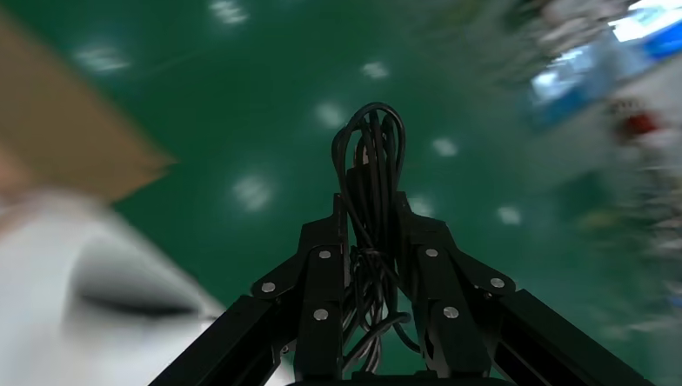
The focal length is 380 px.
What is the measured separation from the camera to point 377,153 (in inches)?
5.74

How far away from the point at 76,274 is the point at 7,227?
0.067m

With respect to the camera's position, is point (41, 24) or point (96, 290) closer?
point (96, 290)

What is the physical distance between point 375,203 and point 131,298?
1.068 ft

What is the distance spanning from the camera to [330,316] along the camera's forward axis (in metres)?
0.085

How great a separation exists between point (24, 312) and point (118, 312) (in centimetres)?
6.8

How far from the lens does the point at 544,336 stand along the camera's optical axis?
7.9 cm

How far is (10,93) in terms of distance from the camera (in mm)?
399

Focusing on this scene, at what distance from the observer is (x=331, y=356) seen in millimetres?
74

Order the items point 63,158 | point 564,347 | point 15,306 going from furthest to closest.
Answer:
point 63,158 → point 15,306 → point 564,347

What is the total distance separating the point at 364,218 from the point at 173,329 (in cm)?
31.8

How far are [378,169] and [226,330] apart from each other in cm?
8.4

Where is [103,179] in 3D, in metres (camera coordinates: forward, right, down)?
(0.419, -0.262, -0.015)

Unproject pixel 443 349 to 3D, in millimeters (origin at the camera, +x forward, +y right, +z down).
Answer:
(74, 20, 31)

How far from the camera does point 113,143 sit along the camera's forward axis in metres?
0.449

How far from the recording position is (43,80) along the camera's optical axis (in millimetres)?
431

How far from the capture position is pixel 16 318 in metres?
0.307

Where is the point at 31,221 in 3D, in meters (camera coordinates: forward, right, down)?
(0.343, -0.279, 0.026)

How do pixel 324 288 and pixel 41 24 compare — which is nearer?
pixel 324 288

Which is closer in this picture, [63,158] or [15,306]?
[15,306]

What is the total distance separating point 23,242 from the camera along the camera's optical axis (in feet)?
1.090

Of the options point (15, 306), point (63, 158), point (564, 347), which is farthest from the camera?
point (63, 158)
